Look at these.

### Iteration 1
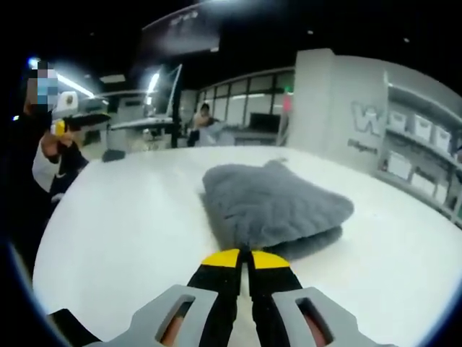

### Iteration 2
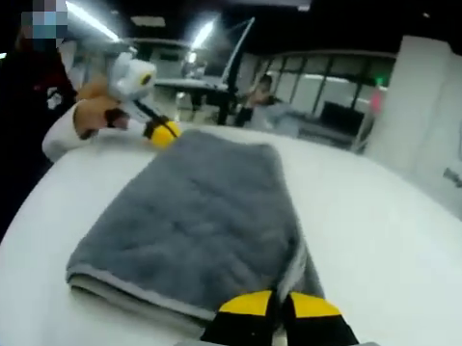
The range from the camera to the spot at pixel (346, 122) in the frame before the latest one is 2.08 m.
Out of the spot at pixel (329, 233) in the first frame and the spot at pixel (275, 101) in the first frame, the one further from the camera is the spot at pixel (275, 101) in the first frame.
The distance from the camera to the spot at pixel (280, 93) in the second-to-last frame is 3.40 m.
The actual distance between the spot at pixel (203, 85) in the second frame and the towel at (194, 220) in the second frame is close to 0.53 m.
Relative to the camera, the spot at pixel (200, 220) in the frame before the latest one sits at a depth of 0.21 m.
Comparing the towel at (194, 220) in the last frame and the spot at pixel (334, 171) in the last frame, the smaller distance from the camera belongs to the towel at (194, 220) in the last frame.
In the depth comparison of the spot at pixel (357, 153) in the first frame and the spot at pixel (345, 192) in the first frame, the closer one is the spot at pixel (345, 192) in the first frame.
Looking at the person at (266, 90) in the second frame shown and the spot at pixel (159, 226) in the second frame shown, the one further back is the person at (266, 90) in the second frame shown.
